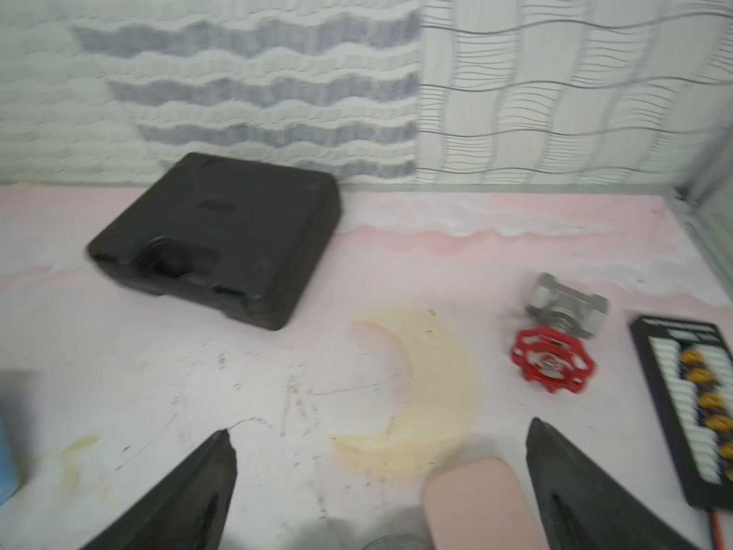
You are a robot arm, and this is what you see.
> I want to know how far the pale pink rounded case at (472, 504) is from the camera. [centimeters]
The depth is 21.3 cm.
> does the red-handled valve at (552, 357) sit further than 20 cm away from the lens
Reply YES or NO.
YES
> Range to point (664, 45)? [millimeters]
I'd estimate 317 mm.
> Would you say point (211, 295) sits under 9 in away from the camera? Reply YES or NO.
NO
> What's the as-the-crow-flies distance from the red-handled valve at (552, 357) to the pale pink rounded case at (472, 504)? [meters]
That's roughly 0.125 m.
